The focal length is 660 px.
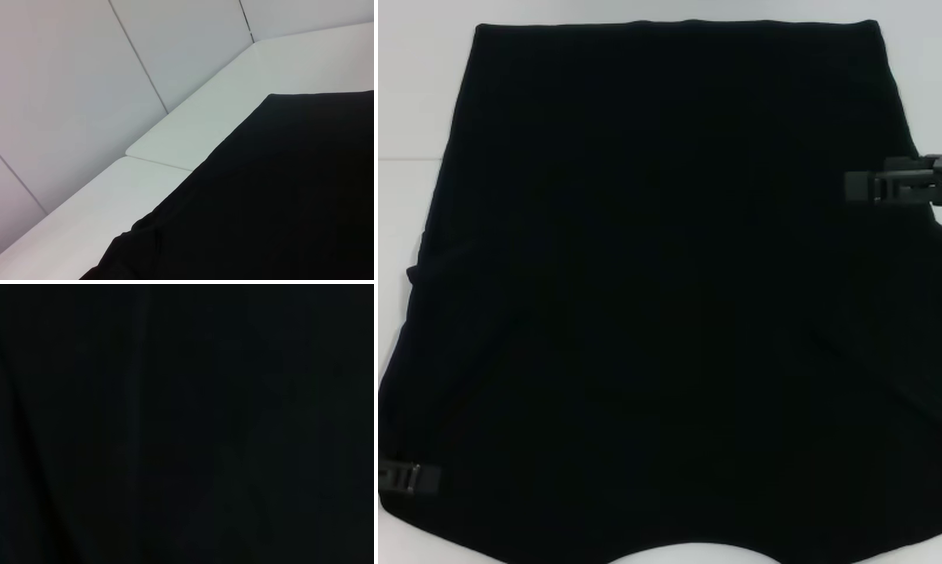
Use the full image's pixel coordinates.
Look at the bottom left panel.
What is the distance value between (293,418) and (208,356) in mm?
51

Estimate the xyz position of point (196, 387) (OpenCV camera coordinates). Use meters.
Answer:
(0.004, -0.016, 0.282)

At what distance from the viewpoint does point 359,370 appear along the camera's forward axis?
0.365m

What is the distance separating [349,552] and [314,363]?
101 millimetres

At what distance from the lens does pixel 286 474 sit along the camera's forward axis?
0.291 metres

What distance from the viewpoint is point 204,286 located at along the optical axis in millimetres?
318

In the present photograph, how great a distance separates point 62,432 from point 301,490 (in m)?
0.116

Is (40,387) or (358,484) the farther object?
(358,484)

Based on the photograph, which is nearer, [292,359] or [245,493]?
[245,493]

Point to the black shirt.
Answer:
[232, 438]

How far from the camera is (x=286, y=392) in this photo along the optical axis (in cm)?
31.8

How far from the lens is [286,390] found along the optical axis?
319mm

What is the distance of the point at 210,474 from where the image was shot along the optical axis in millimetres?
264

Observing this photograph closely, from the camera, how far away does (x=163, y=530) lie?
0.776 feet

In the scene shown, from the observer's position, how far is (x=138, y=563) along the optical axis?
0.223 metres

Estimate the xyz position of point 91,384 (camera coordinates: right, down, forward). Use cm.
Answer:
(-3.5, -1.5, 24.2)
